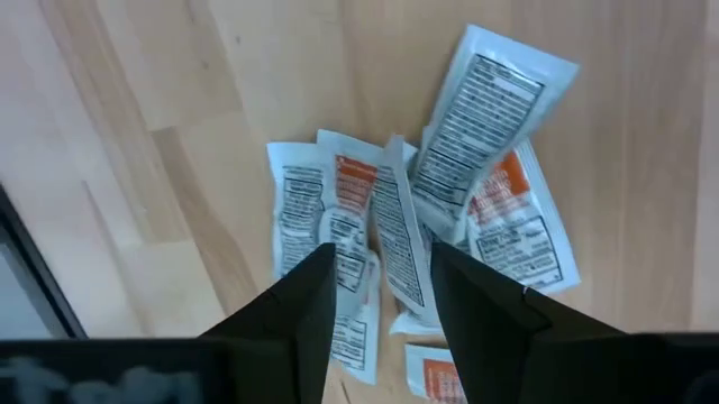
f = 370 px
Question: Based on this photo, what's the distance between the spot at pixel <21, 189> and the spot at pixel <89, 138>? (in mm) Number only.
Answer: 56

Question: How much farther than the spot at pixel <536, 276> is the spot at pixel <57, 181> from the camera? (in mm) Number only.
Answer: 46

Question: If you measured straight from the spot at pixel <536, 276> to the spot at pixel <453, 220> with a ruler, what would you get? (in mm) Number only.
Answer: 33

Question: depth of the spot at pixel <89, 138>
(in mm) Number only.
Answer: 153

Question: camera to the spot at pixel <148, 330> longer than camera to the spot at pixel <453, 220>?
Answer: Yes.

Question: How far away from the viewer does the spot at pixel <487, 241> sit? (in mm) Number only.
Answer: 120

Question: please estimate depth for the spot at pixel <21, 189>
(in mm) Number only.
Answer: 174

